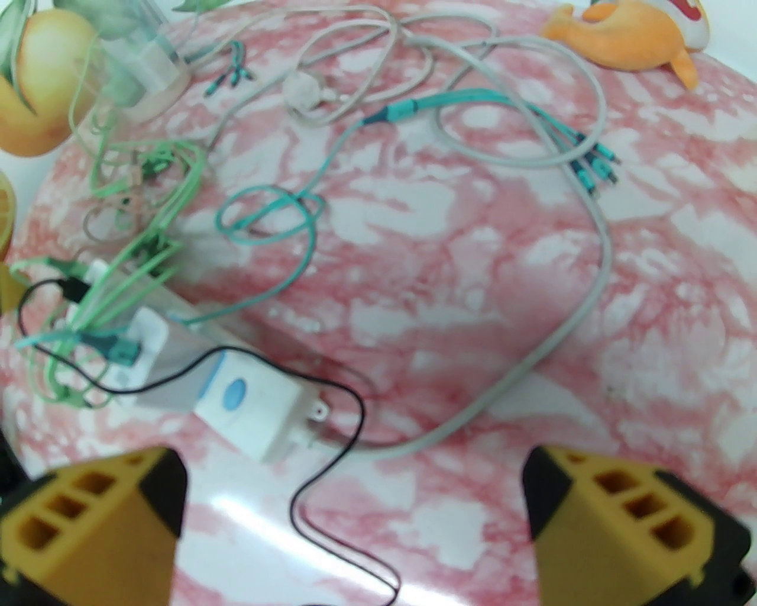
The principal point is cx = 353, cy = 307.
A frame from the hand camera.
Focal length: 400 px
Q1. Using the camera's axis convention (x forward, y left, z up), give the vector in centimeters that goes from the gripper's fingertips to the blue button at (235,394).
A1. [11.1, 6.7, -0.9]

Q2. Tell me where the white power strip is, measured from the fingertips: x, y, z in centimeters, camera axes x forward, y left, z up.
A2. [10.4, 4.8, -1.5]

